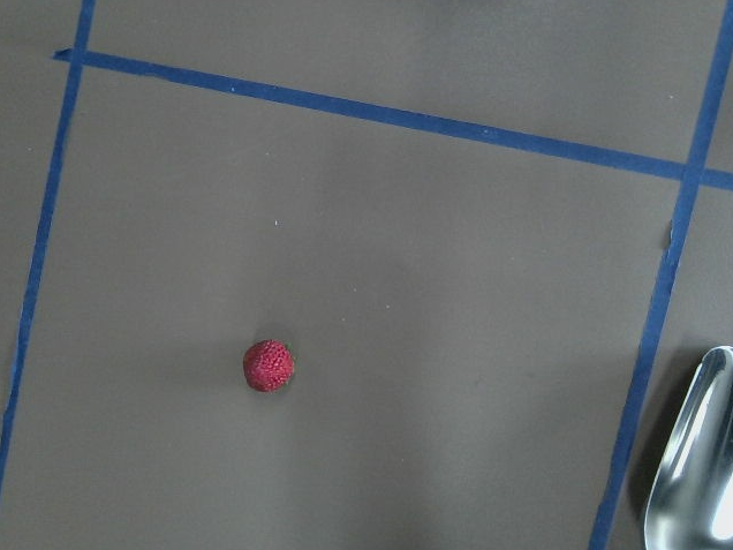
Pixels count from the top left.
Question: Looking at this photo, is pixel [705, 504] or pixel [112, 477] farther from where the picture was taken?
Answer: Pixel [112, 477].

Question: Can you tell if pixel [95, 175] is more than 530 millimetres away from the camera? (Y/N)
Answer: N.

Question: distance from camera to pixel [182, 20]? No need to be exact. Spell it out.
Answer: Three hundred forty-six millimetres.

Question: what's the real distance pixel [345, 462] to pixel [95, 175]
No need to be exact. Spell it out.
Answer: Two hundred fifty-two millimetres.

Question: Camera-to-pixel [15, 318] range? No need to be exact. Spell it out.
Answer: Three hundred sixty-seven millimetres.

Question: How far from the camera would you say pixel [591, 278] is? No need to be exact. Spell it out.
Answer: Three hundred nineteen millimetres.

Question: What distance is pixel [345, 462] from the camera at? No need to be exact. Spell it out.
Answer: Three hundred forty-two millimetres.

